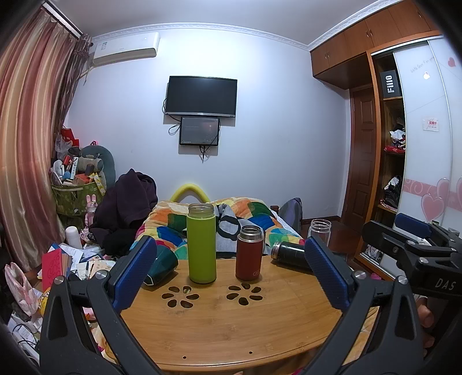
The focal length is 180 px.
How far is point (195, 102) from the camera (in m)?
1.67
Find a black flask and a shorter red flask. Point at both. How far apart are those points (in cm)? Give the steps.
Black flask: at (290, 254), depth ≈ 42.4 cm
Shorter red flask: at (250, 253), depth ≈ 36.9 cm
Offset in the image plane ≈ 11.9 cm
Depth offset = 42.4 − 36.9 = 5.5 cm
Total distance = √(offset in the image plane² + depth offset²) = √(11.9² + 5.5²) = 13.1 cm
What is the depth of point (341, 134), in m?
2.18
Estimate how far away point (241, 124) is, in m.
1.87
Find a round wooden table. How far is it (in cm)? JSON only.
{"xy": [231, 326], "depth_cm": 23.6}
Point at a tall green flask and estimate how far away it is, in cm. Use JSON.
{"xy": [201, 244], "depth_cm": 35.0}
